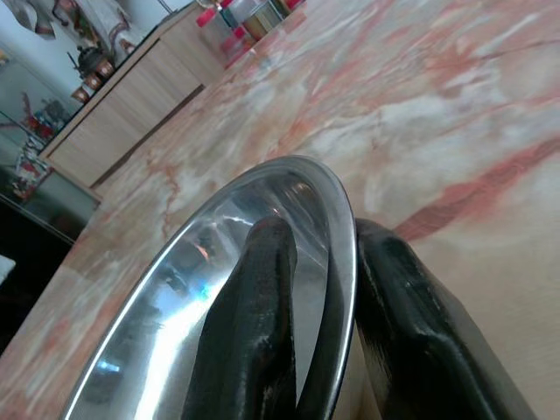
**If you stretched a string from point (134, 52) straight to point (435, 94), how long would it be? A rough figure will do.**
roughly 0.92 m

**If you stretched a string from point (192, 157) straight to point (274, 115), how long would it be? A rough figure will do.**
roughly 0.17 m

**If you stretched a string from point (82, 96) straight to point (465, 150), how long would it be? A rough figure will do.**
roughly 1.15 m

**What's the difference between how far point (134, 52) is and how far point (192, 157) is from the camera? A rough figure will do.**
roughly 0.43 m

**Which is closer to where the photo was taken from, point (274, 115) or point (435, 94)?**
point (435, 94)

